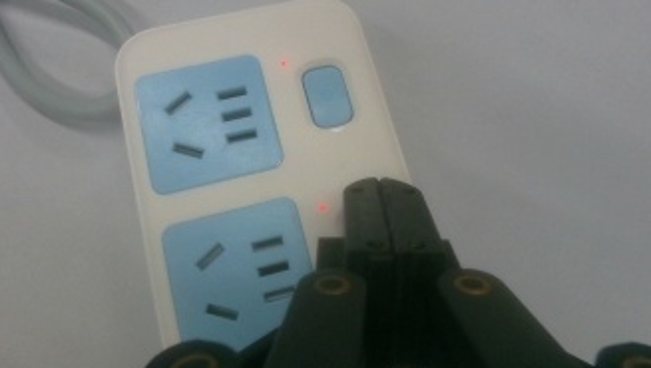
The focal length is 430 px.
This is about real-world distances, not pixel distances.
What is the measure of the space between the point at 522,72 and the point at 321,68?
3.26 inches

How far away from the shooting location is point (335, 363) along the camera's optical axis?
55 mm

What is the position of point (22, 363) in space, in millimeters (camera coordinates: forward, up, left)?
(127, -52, 88)

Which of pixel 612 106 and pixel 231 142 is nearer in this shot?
pixel 231 142

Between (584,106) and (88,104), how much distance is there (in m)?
0.172

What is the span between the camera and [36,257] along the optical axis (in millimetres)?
134

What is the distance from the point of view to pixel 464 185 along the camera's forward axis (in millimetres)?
146

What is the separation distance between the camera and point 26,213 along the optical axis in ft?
0.450

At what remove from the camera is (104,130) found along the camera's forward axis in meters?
0.145

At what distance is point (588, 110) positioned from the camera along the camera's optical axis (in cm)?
15.5

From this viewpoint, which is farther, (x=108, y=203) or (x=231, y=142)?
(x=108, y=203)

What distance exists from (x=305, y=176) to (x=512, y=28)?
107mm

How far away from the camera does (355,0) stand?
0.161m

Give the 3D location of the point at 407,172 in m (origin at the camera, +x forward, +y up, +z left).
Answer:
(0.116, 0.003, -0.022)

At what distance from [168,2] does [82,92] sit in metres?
0.044

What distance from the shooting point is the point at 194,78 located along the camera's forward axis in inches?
4.68

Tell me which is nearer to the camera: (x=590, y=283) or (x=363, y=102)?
(x=363, y=102)

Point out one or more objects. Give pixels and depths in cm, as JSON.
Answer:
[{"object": "blue switch", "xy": [329, 96], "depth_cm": 12.0}, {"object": "strip", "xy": [247, 148], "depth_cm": 11.5}]
